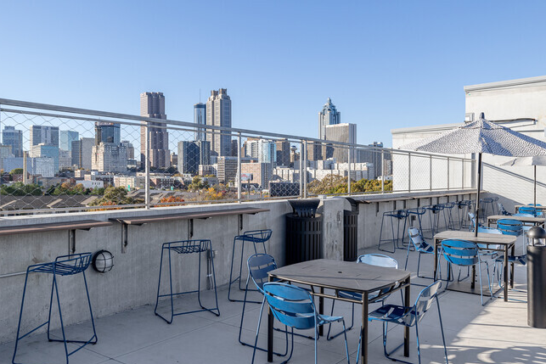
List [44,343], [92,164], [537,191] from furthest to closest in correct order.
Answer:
[537,191], [92,164], [44,343]

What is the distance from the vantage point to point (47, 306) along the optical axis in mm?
4321

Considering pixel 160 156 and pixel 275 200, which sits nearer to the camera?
pixel 160 156

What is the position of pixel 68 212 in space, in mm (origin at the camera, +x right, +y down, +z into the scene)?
(-2321, 347, 4617)

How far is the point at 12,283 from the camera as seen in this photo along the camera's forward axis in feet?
13.1

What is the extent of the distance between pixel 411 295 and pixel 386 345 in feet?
7.36

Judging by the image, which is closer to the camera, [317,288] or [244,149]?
[317,288]

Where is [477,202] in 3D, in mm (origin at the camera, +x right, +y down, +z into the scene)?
(3025, 304, 6532)

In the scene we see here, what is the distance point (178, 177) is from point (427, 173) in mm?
15287

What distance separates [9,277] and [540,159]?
10278 mm

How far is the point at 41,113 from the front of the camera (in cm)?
440

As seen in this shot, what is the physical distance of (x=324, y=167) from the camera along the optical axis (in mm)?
9454

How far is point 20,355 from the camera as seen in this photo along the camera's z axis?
145 inches

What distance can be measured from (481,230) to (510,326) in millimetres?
3745

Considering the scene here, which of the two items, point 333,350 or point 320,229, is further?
point 320,229

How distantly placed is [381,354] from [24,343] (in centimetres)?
345

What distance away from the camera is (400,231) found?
1161cm

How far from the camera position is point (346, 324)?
481cm

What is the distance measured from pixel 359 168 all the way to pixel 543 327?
621 centimetres

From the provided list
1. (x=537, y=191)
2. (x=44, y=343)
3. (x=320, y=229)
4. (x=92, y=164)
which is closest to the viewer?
(x=44, y=343)

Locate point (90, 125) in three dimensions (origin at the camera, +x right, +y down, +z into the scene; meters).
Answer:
(-2.17, -0.68, 4.86)

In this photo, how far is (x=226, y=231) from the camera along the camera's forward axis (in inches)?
256

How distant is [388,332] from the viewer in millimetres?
4632
